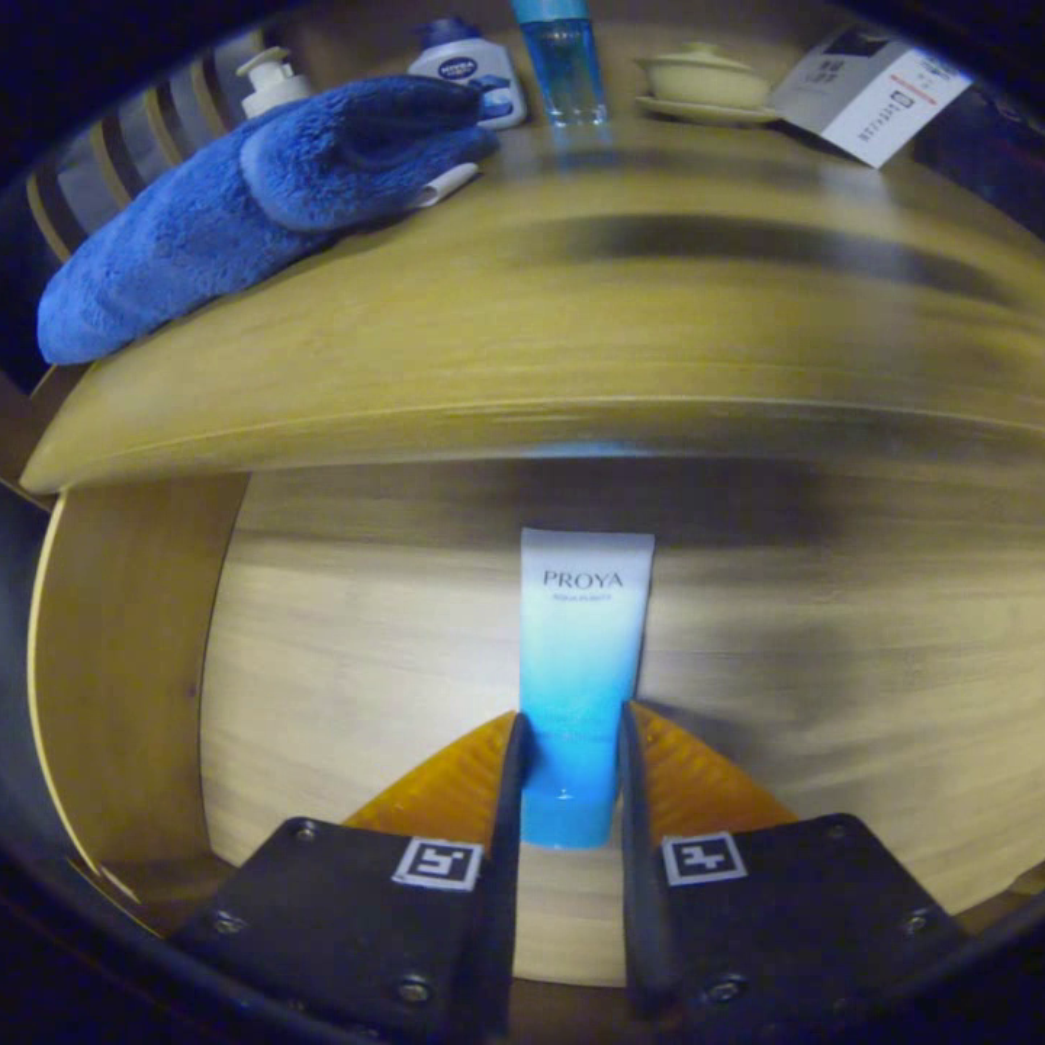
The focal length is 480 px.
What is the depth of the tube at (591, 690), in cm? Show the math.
Real span ≈ 3.9 cm
Edges: (519, 687), (632, 692)
Span in the image = √((632 - 519)² + (692 - 687)²) = 113 px
Distance = focal length · real span / span in the image = 480 · 3.9 / 113 = 16.6 cm
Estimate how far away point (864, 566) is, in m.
0.170
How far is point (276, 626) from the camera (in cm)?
18.8
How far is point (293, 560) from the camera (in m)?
0.201
